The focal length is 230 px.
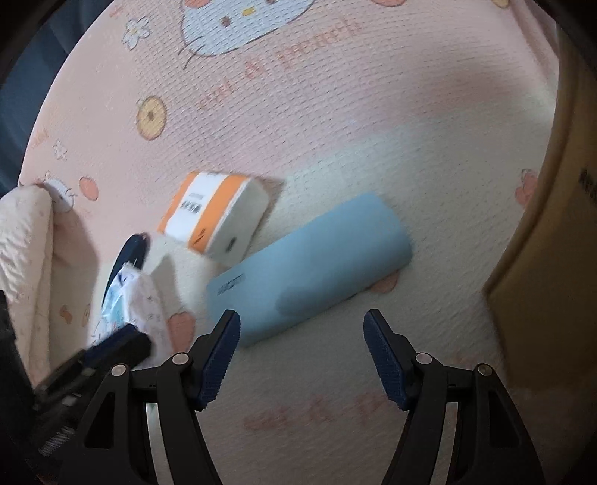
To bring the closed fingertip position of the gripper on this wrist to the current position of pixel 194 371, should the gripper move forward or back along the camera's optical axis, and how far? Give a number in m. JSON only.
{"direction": "back", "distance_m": 0.059}

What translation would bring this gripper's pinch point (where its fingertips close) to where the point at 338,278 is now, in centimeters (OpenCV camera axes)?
(2.5, -1.7, 2.3)

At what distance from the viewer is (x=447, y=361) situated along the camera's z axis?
0.11 meters

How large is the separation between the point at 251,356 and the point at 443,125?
0.993ft

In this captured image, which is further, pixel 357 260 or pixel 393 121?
pixel 393 121

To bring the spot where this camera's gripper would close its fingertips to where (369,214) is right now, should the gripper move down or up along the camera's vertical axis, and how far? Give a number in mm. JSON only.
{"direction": "up", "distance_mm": 61}

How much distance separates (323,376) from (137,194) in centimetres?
35.2

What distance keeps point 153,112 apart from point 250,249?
0.862 ft

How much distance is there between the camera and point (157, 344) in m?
0.19

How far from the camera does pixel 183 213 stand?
0.706 ft

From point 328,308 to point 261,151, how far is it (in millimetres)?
196

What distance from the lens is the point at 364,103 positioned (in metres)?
0.22

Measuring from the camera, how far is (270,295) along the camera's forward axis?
0.16 m

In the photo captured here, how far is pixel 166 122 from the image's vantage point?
0.831 ft

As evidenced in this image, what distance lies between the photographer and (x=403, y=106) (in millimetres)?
214

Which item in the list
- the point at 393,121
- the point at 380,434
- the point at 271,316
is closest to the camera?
the point at 380,434

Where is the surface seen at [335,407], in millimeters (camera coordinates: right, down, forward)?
(24, 104, 124)

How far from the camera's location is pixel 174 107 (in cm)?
23.9

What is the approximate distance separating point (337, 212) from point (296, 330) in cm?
9.2

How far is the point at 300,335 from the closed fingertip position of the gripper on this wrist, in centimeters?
4.0

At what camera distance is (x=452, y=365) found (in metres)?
0.11

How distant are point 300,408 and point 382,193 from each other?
185 mm

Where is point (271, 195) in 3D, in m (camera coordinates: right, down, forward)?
(-0.029, -0.057, 0.237)

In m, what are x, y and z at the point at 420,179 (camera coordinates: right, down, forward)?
(0.110, -0.063, 0.181)

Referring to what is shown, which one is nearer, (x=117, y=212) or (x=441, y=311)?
(x=441, y=311)

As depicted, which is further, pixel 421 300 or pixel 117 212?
pixel 117 212

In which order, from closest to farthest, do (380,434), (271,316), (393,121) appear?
(380,434) < (271,316) < (393,121)
